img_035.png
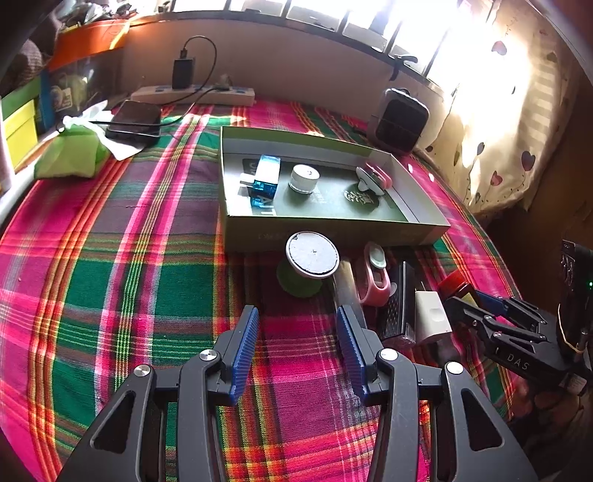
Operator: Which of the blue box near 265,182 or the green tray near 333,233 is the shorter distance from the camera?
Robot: green tray
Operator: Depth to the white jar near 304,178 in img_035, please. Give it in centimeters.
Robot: 21.0
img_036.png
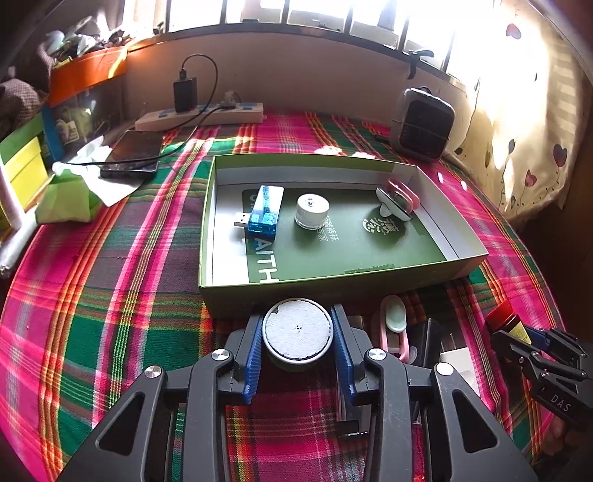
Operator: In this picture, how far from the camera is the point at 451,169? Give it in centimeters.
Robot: 39.9
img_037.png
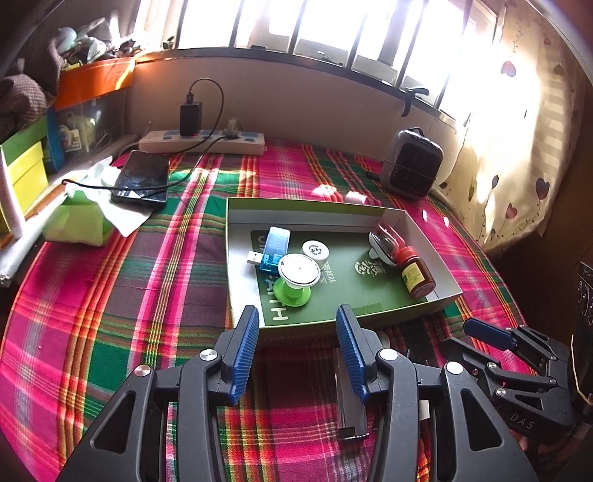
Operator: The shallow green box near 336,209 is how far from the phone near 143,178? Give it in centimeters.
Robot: 26.2
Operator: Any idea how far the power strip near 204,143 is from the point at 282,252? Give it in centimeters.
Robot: 30.1
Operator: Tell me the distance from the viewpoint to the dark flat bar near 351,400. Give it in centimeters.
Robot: 13.5
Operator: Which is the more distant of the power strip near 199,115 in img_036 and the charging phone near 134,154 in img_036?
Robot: power strip
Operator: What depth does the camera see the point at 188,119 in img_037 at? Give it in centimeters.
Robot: 34.9
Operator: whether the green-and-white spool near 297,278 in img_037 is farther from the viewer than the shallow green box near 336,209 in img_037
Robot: no
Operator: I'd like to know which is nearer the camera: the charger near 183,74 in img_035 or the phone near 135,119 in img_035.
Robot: phone
